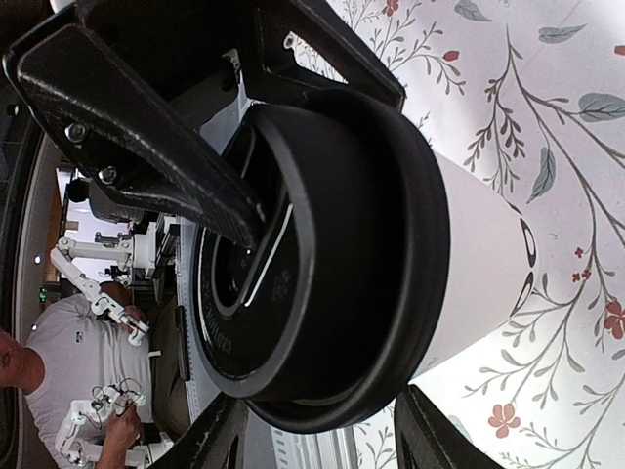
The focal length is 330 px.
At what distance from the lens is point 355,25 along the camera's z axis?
24.3 cm

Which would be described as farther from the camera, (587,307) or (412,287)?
(587,307)

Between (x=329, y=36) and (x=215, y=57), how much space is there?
0.191ft

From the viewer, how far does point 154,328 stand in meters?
0.99

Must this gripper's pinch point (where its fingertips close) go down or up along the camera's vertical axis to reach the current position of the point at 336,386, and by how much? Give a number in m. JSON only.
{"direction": "up", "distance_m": 0.023}

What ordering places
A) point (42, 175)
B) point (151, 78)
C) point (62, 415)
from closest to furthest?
point (151, 78) < point (62, 415) < point (42, 175)

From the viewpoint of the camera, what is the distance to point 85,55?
0.06m

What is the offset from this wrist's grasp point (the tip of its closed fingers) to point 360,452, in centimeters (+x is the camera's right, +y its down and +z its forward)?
(3.3, 10.8, 11.1)

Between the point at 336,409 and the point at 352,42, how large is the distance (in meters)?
0.09

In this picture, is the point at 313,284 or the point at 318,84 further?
the point at 318,84

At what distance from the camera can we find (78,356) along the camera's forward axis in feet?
2.75

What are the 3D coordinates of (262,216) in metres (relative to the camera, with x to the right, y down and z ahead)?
(-0.010, -0.003, 0.066)

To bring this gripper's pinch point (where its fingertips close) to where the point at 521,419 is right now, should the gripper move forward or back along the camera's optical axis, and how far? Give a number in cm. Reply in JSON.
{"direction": "forward", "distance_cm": 2.6}

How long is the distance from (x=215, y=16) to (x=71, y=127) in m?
0.06

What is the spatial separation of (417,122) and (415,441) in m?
0.17

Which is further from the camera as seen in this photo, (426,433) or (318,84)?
(318,84)

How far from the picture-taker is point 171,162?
0.06m

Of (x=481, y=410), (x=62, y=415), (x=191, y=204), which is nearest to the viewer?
(x=191, y=204)

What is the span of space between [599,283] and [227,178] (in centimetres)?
14.2

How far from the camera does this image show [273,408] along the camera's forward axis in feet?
0.24

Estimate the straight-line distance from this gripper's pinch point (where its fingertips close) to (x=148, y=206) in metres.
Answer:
0.08

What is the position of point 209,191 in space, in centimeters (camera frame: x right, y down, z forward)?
(-2.0, -0.8, 6.3)

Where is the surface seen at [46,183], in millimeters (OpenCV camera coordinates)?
(-2846, -521, 2726)

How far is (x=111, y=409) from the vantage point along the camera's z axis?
77.7 centimetres

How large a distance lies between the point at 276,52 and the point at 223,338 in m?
0.10

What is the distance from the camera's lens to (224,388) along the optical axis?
2.89 inches

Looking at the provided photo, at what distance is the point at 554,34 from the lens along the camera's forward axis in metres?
0.11
